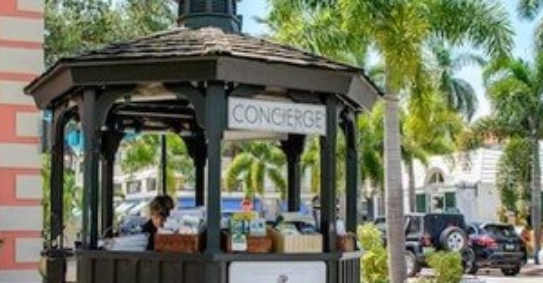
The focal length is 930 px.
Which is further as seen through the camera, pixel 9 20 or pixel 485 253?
pixel 485 253

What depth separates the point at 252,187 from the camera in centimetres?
4905

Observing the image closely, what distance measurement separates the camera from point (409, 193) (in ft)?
139

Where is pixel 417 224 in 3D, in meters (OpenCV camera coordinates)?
(4.34, 2.46, 27.73)

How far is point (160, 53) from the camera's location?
7.19m

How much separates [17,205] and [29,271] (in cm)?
68

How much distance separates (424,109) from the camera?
1685 centimetres

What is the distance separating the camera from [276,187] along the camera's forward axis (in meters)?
51.5

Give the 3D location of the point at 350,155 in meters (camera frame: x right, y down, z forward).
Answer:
(0.74, 0.13, 8.77)

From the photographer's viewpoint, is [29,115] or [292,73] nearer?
[292,73]

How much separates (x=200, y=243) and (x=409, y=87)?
10.1 meters

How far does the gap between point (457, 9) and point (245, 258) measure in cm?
942

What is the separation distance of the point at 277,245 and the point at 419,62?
8681 mm

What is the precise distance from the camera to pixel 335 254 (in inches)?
300

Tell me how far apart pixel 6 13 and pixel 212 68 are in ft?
11.8

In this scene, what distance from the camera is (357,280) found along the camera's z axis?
840cm

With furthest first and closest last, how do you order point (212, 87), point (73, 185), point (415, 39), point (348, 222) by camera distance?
point (73, 185) > point (415, 39) > point (348, 222) > point (212, 87)

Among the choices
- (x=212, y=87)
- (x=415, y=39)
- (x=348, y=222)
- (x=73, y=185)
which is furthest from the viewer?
(x=73, y=185)

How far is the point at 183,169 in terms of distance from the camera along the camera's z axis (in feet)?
178

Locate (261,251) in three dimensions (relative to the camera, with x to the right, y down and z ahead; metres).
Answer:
(-0.08, 0.86, 7.23)

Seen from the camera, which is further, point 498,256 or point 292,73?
point 498,256

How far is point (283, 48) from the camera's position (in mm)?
8147

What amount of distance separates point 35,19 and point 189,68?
3.34 metres
